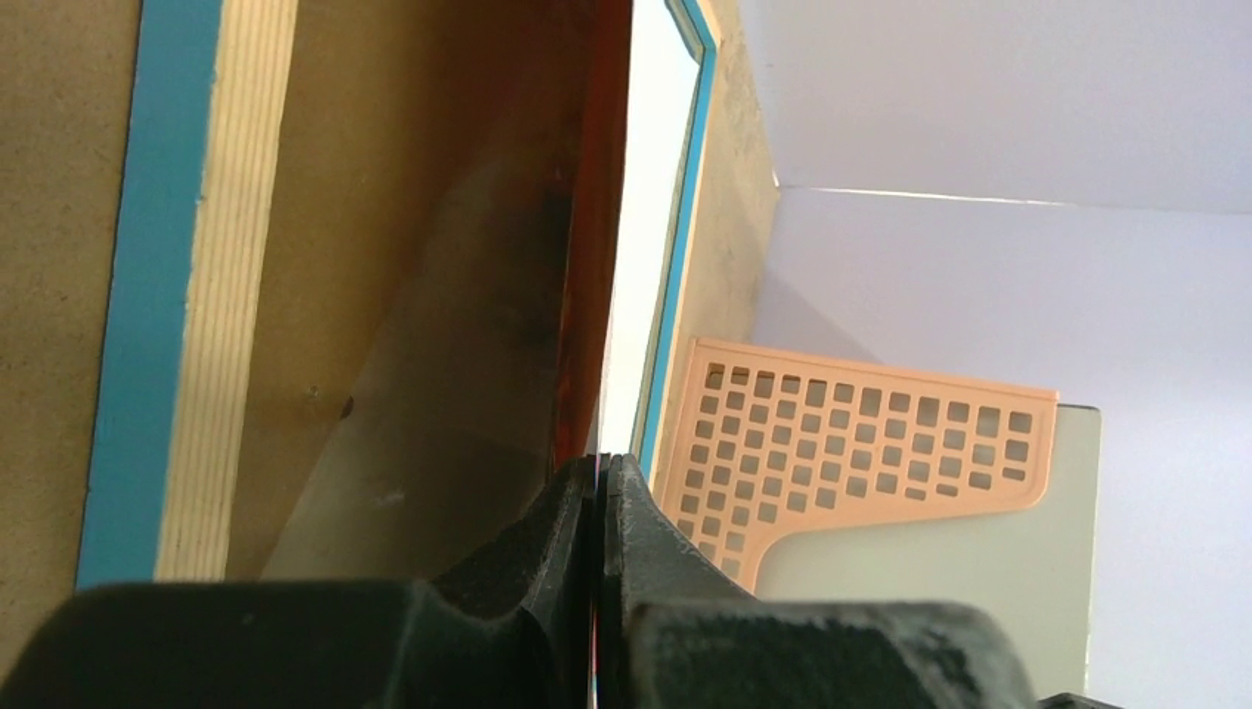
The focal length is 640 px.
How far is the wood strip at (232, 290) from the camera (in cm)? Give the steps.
Actual span: about 1.2 cm
Endpoints: (189, 285), (257, 294)
Span in pixels = sqrt((257 - 189)^2 + (294 - 285)^2) = 69 px
Distance = focal length * actual span / span in pixels = 640 * 1.2 / 69 = 11.1 cm
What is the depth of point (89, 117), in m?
0.113
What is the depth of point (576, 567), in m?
0.088
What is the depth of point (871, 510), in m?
0.476
